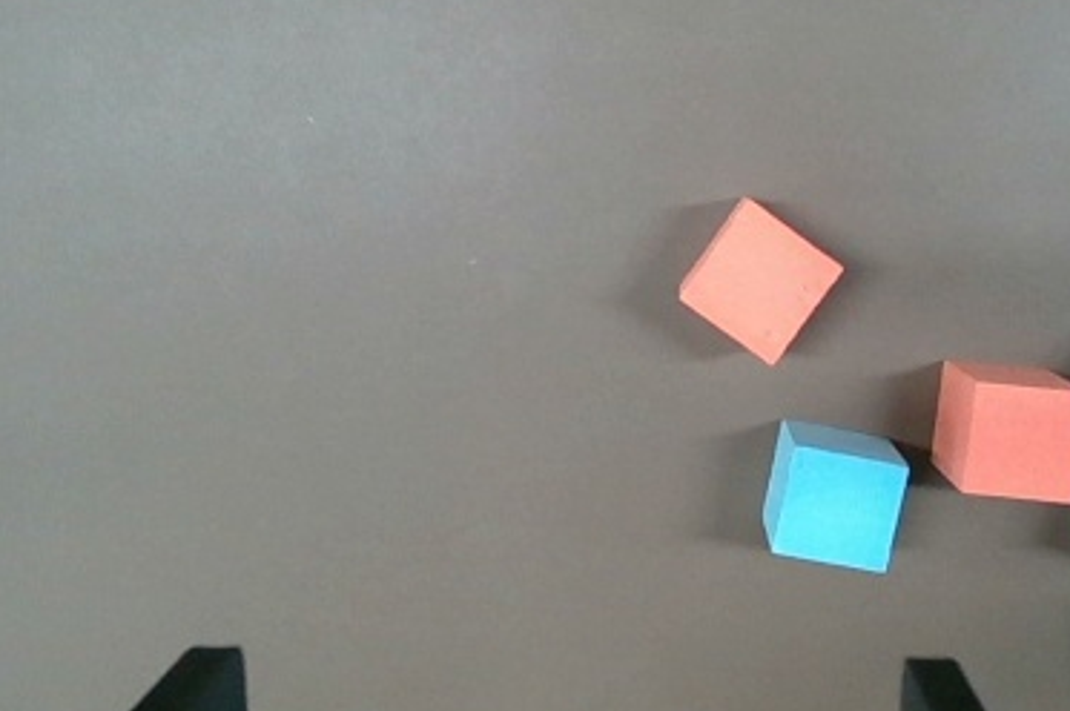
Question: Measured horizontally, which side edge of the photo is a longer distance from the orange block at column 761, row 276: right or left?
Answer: left

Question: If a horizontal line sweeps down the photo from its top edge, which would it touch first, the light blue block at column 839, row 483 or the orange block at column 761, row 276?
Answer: the orange block

